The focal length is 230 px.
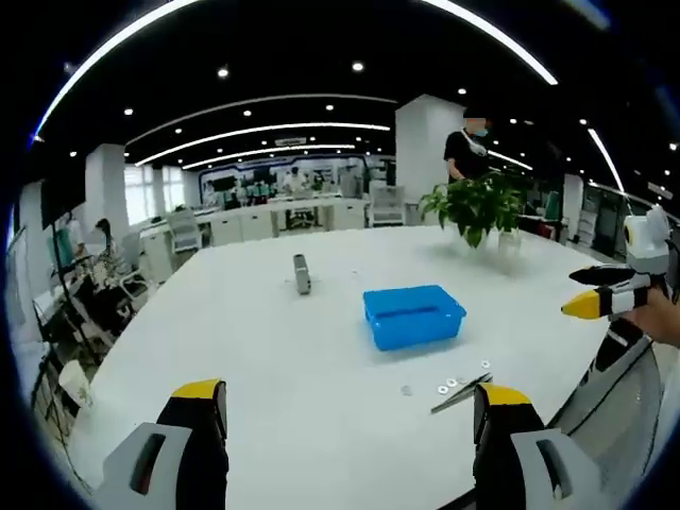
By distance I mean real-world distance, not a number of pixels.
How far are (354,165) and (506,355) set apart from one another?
5.783 meters

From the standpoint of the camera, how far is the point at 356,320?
17.31 inches

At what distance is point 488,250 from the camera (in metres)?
0.857

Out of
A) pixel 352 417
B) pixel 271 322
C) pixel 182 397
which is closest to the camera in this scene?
pixel 182 397

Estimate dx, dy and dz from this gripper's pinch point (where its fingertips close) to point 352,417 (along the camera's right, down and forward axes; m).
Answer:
(-0.003, 0.118, 0.127)

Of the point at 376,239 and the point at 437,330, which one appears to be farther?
the point at 376,239

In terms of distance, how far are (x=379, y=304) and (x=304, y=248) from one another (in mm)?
543

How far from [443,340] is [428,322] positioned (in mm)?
60

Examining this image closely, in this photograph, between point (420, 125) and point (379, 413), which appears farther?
point (420, 125)

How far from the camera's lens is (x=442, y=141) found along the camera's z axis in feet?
8.616

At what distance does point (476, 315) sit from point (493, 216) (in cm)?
38.8

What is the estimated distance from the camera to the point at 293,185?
478.2 cm

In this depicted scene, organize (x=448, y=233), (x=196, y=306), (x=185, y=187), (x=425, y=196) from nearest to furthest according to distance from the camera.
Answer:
(x=196, y=306)
(x=425, y=196)
(x=448, y=233)
(x=185, y=187)

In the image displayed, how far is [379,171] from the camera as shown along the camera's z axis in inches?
198.59

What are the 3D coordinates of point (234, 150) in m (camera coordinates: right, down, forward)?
(-3.157, -3.379, 4.708)

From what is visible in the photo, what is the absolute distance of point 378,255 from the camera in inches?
31.31

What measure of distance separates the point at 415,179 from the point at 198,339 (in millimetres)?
3510

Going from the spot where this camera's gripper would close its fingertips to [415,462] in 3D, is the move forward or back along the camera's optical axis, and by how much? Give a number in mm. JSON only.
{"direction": "forward", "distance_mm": 61}

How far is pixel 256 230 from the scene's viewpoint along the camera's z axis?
249.8cm

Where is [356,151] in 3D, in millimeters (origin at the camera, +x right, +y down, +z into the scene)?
(110, -3227, 5154)

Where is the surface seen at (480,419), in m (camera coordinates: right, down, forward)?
(0.057, 0.063, 0.072)

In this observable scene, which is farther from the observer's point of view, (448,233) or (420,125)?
(420,125)

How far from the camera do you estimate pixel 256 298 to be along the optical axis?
0.523 metres

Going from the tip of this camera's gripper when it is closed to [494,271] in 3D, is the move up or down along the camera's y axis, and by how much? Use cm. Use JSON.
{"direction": "up", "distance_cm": 7.5}

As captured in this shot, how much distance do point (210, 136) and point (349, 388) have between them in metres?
5.336

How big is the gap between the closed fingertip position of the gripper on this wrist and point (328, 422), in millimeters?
174

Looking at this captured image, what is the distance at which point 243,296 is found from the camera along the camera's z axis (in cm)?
52.9
